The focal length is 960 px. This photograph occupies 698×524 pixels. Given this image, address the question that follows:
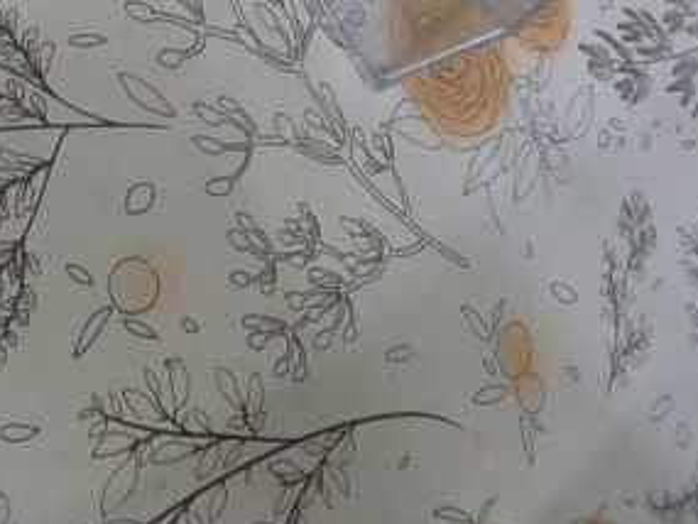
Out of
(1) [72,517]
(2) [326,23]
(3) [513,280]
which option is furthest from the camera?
(3) [513,280]

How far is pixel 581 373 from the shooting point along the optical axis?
22.6cm

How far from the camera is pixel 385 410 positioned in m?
0.18

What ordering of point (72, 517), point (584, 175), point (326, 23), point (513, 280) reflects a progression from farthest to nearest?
point (584, 175)
point (513, 280)
point (326, 23)
point (72, 517)

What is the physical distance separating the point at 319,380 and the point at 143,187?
1.86 inches

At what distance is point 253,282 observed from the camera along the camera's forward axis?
0.534 ft

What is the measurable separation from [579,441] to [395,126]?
3.29 inches

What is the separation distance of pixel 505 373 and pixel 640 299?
0.06 meters

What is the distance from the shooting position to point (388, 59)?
0.613ft

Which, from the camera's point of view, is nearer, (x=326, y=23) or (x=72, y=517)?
(x=72, y=517)

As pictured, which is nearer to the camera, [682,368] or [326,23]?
[326,23]

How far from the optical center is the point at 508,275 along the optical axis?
0.697ft

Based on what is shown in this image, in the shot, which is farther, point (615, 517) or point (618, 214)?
point (618, 214)

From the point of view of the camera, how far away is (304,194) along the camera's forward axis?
174 mm

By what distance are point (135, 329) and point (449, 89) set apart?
95 mm

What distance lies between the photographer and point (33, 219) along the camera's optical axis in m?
0.14

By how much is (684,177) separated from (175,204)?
17.3cm

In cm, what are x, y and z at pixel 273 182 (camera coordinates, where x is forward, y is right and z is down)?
(16.9, -1.4, -1.4)

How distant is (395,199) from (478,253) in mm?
26

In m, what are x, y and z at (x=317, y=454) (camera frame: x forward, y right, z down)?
(0.168, -0.006, 0.033)

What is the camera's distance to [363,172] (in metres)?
0.18

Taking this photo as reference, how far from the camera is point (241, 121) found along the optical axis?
0.541 ft

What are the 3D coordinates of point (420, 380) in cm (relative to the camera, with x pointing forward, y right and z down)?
(18.8, 1.3, 2.2)
